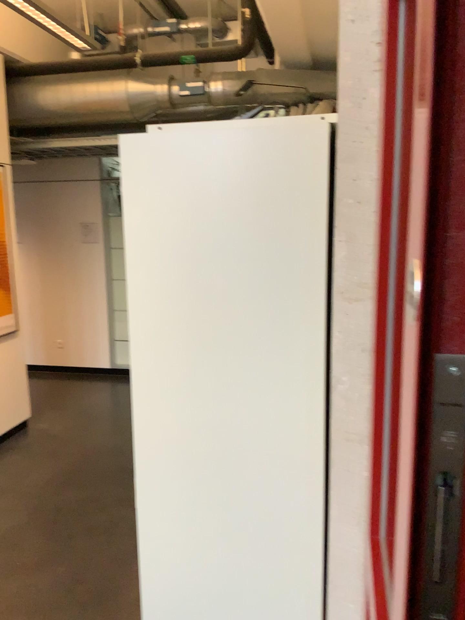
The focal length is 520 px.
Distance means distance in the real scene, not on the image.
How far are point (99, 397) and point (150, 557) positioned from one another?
373 cm

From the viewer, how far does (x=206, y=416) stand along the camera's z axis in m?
1.31

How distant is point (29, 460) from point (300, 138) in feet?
11.0

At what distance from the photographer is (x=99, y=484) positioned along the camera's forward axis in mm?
3365

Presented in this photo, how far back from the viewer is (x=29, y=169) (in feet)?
16.1

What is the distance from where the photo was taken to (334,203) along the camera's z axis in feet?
3.59

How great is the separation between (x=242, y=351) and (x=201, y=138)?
518 mm

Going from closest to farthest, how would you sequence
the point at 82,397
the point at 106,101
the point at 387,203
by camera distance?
1. the point at 387,203
2. the point at 106,101
3. the point at 82,397

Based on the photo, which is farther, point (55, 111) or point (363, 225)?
point (55, 111)

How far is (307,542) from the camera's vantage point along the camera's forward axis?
129cm

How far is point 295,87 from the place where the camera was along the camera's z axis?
433 centimetres

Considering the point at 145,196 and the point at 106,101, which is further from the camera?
the point at 106,101

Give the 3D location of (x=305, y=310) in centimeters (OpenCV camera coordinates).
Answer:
(17, 2, 121)

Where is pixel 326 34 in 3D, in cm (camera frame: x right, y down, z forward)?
(72, -203, 389)

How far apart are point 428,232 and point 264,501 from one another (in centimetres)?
102

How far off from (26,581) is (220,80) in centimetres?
356

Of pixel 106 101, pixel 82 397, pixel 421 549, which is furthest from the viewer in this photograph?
pixel 82 397

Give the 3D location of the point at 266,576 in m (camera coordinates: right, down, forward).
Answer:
(0.09, 0.71, 1.34)

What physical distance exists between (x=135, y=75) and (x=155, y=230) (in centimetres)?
322

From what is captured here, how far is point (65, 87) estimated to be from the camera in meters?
4.08

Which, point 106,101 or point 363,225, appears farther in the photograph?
point 106,101

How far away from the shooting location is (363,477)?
1094 mm

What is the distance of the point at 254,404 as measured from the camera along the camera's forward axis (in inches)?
50.3
